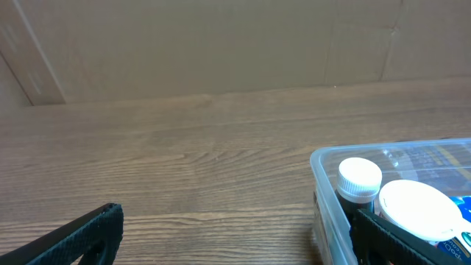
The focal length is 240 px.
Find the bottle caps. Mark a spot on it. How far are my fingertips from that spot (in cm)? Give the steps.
Where the fingertips would meet: at (234, 218), depth ≈ 9.5 cm
Bottle caps: at (360, 179), depth ≈ 17.0 cm
Ahead = object depth - fingertip depth = 17.0 - 9.5 = 7.5 cm
Right of the fingertips ≈ 8.9 cm
Down from the fingertips ≈ -0.1 cm
Distance = sqrt(ahead^2 + right^2 + down^2) = sqrt(7.5^2 + 8.9^2 + (-0.1)^2) = 11.6 cm
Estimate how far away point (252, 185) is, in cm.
32.6
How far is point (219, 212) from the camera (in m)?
0.291
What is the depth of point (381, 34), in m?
0.546
